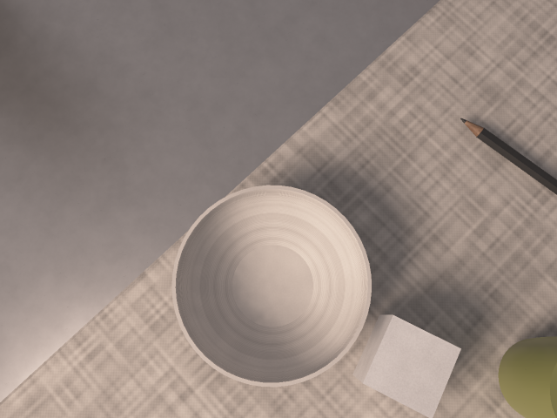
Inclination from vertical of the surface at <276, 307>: 90°
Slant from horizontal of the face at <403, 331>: 0°
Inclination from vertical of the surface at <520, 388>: 2°
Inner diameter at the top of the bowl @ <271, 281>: 4 inches
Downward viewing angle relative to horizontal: 78°
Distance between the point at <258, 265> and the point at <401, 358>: 4 inches
